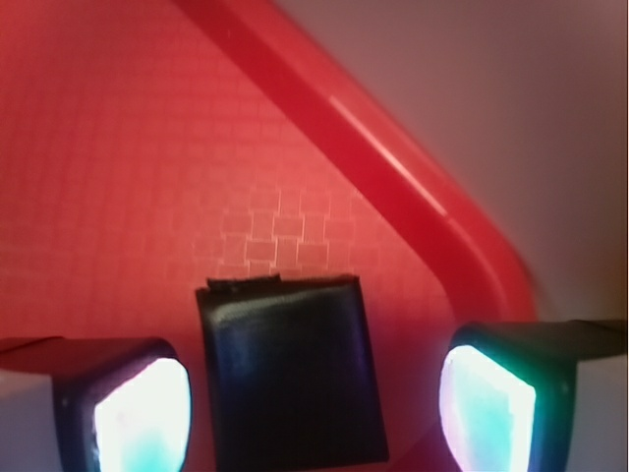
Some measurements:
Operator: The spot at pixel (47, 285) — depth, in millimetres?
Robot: 105
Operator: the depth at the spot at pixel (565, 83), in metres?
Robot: 0.122
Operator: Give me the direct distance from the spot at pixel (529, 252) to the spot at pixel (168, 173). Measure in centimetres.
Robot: 13.2
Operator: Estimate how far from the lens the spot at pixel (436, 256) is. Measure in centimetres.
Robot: 10.8
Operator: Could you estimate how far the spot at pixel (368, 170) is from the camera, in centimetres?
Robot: 10.7
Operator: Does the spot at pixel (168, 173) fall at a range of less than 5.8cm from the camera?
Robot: nope
